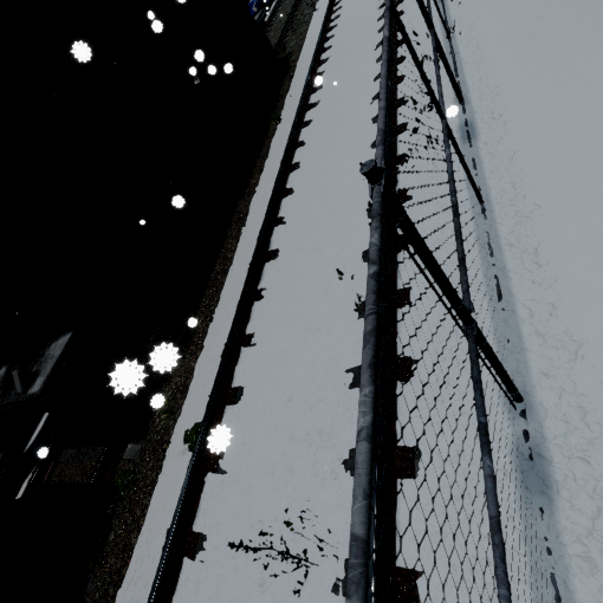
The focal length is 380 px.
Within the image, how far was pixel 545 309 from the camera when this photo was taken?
3.00 meters

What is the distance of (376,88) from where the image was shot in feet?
22.7

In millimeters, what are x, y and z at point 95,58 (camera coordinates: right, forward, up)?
(-3455, 6087, 4045)

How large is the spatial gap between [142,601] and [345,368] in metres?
2.99

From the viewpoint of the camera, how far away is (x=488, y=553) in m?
2.27

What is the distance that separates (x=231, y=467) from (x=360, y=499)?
11.0 ft

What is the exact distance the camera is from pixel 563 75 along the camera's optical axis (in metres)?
4.48

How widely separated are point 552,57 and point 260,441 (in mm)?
5568

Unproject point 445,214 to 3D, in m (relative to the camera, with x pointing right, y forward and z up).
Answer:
(1.47, 4.07, 0.90)

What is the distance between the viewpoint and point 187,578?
329 cm

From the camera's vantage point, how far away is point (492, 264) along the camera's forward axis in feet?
11.3

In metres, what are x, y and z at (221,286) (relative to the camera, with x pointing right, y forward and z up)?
(-1.40, 6.45, 0.25)

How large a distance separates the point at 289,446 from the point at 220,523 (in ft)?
3.17

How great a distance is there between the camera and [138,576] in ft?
12.3

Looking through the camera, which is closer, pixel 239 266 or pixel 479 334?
pixel 479 334

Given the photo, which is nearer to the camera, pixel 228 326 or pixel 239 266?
pixel 228 326

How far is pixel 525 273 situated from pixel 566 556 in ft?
6.48

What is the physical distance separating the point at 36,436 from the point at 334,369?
7670 millimetres

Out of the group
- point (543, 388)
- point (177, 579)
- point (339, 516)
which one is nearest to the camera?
point (543, 388)

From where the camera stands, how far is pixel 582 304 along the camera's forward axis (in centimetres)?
289

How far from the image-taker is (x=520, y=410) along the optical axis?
104 inches

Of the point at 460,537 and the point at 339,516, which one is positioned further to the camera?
the point at 339,516

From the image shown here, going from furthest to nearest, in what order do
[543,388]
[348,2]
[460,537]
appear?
[348,2]
[543,388]
[460,537]
